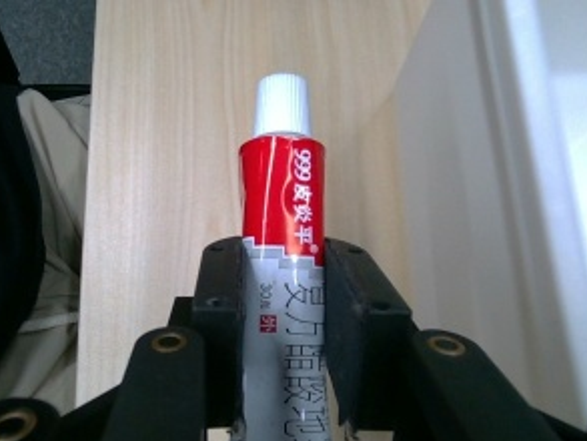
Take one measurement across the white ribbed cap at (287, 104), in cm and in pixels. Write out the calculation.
Physical span ≈ 1.4 cm
Opposite edges: (257, 104), (307, 104)
Span in pixels = 307 − 257 = 50 px
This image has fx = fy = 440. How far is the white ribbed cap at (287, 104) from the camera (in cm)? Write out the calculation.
Distance = focal length × physical span / span in pixels = 440 × 1.4 / 50 = 12.3 cm
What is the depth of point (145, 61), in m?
0.261
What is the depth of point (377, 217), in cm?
23.2
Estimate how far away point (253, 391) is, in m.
0.091
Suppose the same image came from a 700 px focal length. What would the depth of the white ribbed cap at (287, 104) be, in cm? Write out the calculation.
Distance = focal length × physical span / span in pixels = 700 × 1.4 / 50 = 19.6 cm
